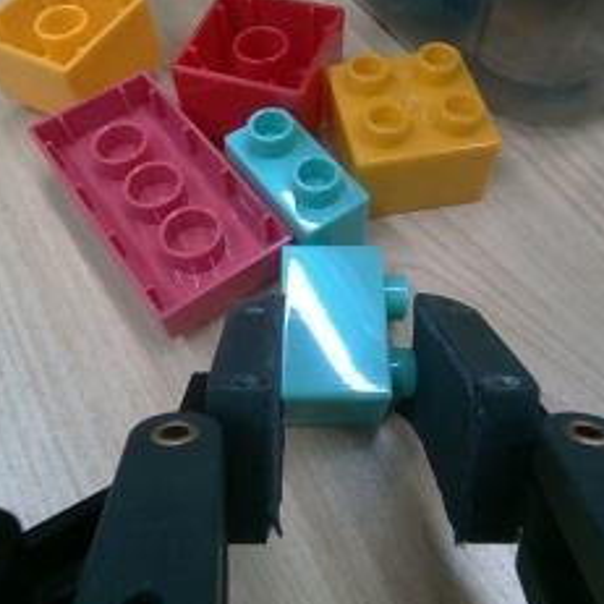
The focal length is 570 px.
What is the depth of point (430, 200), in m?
0.129
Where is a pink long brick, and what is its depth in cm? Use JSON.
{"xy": [155, 197], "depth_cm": 12.6}
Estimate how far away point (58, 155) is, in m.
0.131
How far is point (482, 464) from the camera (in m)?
0.070
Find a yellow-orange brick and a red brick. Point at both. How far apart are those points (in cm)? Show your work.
Yellow-orange brick: at (414, 124), depth ≈ 12.0 cm
Red brick: at (260, 61), depth ≈ 12.6 cm
Offset in the image plane ≈ 3.7 cm
Depth offset = 12.6 - 12.0 = 0.6 cm
Total distance = √(offset in the image plane² + depth offset²) = √(3.7² + 0.6²) = 3.7 cm
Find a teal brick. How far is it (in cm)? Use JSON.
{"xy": [333, 335], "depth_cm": 8.6}
